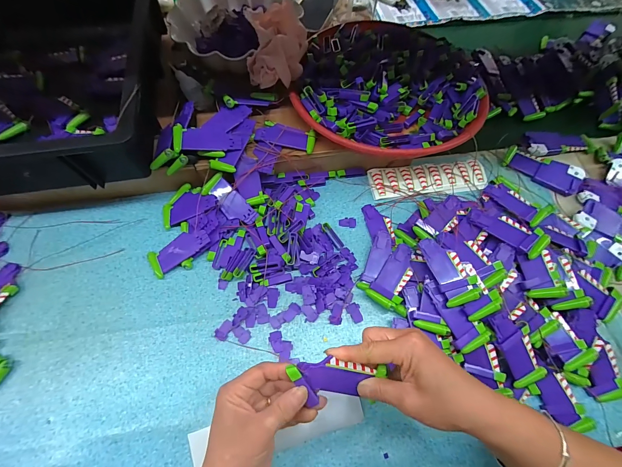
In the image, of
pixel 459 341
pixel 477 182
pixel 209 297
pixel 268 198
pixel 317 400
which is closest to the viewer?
pixel 317 400

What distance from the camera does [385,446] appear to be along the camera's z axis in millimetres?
325

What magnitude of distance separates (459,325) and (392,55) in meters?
0.432

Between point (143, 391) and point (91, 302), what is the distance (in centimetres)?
14.2

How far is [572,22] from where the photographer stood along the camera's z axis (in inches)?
27.99

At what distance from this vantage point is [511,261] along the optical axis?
36.9 cm

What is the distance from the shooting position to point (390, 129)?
0.437 m

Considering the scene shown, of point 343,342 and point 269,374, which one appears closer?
point 269,374

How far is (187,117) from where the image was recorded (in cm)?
40.5

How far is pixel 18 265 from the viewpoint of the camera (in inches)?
15.71

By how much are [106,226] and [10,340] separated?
17.8 cm

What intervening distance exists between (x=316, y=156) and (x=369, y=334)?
265 mm

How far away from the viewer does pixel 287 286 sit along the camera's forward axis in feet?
1.316

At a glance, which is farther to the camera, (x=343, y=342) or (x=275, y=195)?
(x=275, y=195)

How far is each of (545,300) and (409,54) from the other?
0.422 metres

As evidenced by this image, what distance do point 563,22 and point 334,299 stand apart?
0.936 metres

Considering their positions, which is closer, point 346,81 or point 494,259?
point 494,259

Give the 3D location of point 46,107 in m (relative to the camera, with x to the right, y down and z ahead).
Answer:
(-0.408, -0.194, 0.436)

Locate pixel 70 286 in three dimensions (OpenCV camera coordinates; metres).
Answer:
(-0.331, 0.073, 0.390)

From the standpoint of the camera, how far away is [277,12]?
0.433m

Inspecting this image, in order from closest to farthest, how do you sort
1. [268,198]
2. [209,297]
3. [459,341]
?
[459,341]
[209,297]
[268,198]

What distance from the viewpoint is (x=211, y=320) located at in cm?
37.9

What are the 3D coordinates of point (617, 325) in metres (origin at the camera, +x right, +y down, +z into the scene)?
(0.416, 0.125, 0.385)
